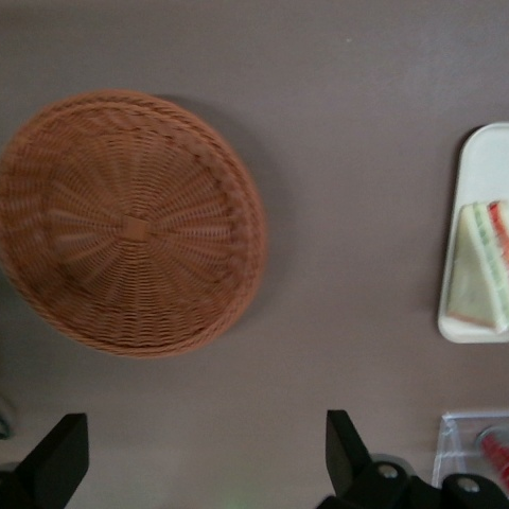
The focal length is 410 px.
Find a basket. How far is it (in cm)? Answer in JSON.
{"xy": [128, 227], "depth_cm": 47.8}
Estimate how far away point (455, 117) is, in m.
0.441
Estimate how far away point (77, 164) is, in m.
0.452
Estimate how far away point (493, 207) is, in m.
0.467
